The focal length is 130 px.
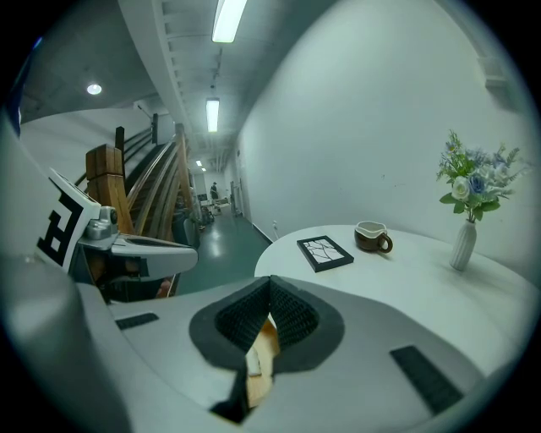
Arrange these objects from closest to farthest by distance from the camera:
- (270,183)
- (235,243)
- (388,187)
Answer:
(388,187), (270,183), (235,243)

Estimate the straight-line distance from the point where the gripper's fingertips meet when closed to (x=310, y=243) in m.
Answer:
0.323

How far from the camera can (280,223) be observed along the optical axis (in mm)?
1507

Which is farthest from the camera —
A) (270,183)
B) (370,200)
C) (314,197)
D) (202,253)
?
(202,253)

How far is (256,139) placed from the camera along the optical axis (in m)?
1.725

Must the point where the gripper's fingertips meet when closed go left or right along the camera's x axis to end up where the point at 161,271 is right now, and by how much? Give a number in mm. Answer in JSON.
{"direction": "left", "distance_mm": 102}

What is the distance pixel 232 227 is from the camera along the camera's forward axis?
114.38 inches

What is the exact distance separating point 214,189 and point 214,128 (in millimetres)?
1922

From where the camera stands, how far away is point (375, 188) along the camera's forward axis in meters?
0.479

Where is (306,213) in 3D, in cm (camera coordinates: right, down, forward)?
(28.9, -1.4, 100.5)

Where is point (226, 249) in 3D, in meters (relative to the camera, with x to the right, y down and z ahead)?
(-0.699, 0.546, 1.916)

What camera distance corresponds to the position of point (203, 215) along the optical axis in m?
3.282

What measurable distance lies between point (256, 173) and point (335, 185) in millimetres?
1502

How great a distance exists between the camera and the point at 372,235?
29.7 centimetres

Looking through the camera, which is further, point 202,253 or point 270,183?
point 202,253

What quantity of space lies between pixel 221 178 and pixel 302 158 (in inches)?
143.94

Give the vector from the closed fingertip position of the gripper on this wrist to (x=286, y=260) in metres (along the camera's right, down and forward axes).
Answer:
(0.053, 0.073, 0.241)

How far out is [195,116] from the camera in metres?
1.944

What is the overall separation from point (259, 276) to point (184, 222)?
1.832 m

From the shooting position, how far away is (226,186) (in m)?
4.085

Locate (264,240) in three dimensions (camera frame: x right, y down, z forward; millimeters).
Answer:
(-109, 433, 2152)

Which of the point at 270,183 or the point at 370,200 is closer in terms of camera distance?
the point at 370,200

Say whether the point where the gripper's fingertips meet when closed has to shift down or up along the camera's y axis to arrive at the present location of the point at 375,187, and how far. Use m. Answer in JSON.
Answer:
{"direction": "up", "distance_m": 0.180}

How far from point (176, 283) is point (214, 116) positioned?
2.531 metres

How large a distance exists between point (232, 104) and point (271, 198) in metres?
2.080

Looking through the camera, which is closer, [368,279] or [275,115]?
[368,279]

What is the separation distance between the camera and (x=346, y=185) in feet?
2.053
